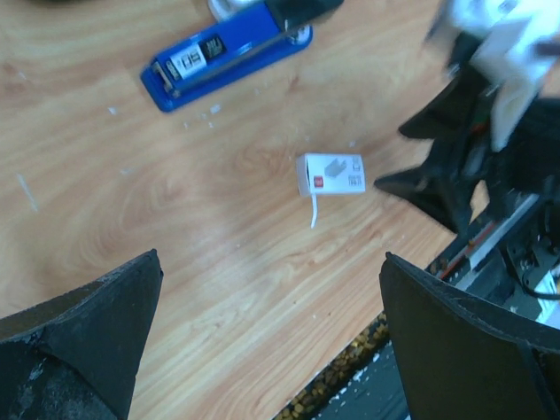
### Gripper needs to go left or right to reach the small white box @ (330, 172)? Use a full sentence.
With the gripper as reference, the small white box @ (330, 172) sits to the right.

